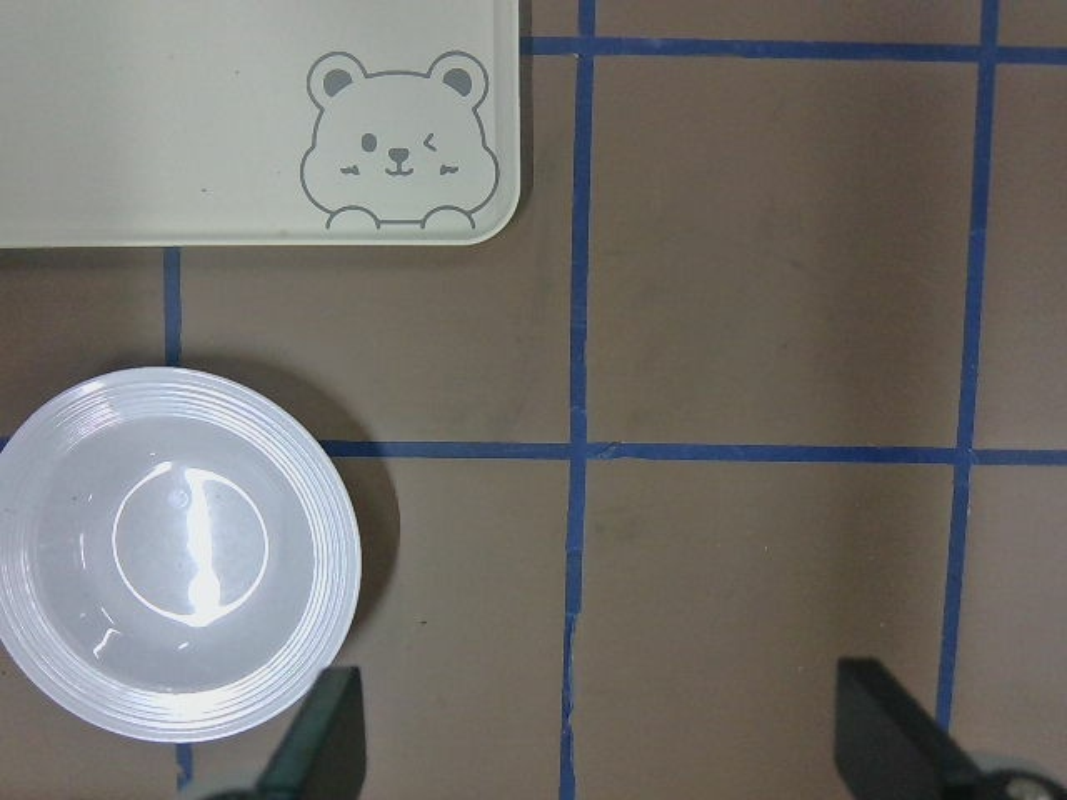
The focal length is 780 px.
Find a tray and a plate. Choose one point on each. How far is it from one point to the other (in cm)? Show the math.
Tray: at (164, 120), depth ≈ 45.1 cm
Plate: at (179, 532), depth ≈ 47.6 cm
Offset in the image plane ≈ 24.4 cm
Depth offset = 47.6 - 45.1 = 2.5 cm
Total distance = sqrt(offset in the image plane^2 + depth offset^2) = sqrt(24.4^2 + 2.5^2) = 24.5 cm
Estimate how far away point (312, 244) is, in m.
0.460
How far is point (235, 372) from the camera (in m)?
0.471
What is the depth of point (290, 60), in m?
0.448
